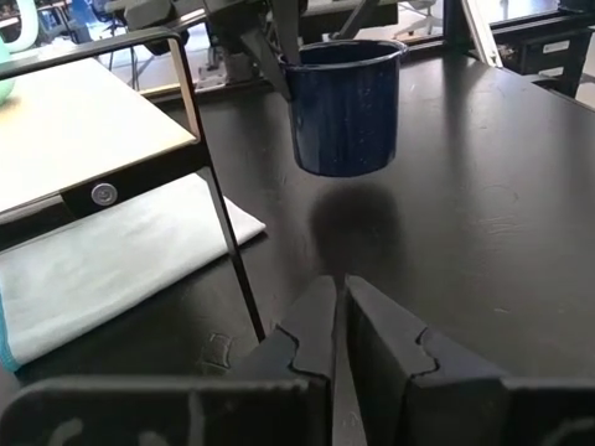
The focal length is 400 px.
The handle near (29, 22) is positioned to the gripper's left.
In the gripper's forward direction, the gap from the tips to the handle near (29, 22) measures 18.9 cm.
